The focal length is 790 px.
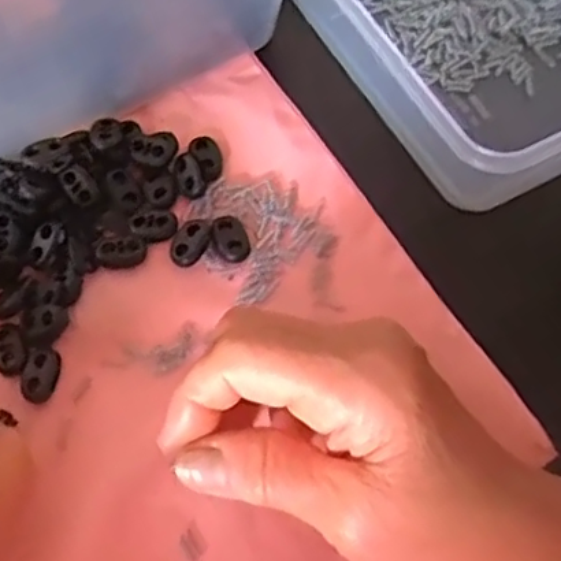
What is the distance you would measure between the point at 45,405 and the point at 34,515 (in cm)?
4.1

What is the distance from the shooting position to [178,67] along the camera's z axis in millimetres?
356

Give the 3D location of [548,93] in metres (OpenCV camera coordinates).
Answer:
(0.122, -0.086, 0.367)

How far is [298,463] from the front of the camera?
0.803 feet

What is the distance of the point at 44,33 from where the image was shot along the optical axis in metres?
0.363

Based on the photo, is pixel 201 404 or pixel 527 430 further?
pixel 527 430

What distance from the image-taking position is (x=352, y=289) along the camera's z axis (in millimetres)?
328

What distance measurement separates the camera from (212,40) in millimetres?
354

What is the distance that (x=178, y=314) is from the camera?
32.8cm

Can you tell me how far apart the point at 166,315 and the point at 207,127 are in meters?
0.092

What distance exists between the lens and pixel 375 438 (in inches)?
8.93

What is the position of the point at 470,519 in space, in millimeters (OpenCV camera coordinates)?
(53, 67, 231)

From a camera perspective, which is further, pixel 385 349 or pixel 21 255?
pixel 21 255

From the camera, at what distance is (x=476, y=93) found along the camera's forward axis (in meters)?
0.367

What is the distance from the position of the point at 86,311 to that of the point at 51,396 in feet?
0.122

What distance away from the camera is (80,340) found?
0.322m

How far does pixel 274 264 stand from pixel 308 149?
57mm

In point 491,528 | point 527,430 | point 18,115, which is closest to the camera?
point 491,528

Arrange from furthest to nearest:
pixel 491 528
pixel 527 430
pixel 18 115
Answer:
pixel 18 115
pixel 527 430
pixel 491 528

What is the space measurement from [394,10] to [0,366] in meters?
0.248

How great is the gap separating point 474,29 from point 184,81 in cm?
14.0

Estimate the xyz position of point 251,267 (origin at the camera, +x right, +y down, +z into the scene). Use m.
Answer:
(-0.013, -0.006, 0.337)

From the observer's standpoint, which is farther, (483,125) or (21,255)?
(483,125)
